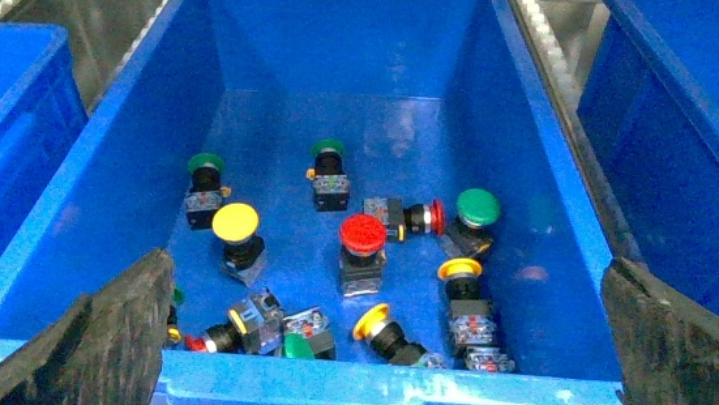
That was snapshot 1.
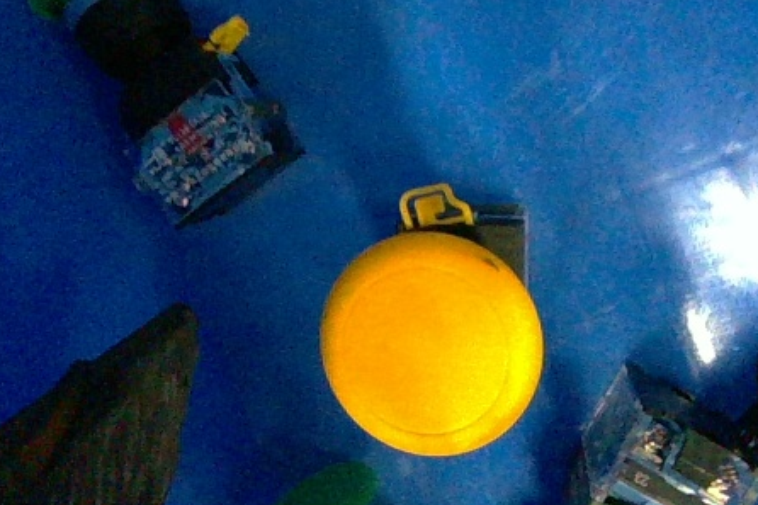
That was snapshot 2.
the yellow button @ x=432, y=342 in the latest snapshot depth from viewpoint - 10.8 cm
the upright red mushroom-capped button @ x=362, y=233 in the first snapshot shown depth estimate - 43.8 cm
